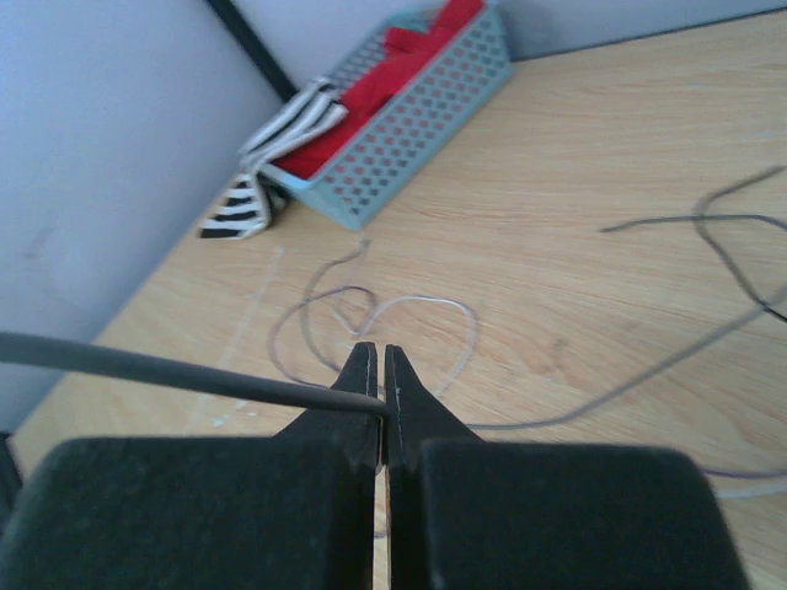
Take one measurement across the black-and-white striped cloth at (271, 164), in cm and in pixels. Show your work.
Real size ≈ 25.7 cm
Endpoints: (223, 238), (326, 80)
Size in pixels = √((326 - 223)² + (238 - 80)²) = 189 px
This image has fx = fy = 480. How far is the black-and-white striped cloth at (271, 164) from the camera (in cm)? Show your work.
Depth = focal length × real size / size in pixels = 480 × 25.7 / 189 = 65.3 cm
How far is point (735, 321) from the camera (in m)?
0.261
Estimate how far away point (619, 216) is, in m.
0.350
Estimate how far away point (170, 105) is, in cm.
80.0
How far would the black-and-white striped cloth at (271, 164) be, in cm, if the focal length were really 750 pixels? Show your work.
Depth = focal length × real size / size in pixels = 750 × 25.7 / 189 = 102.0 cm
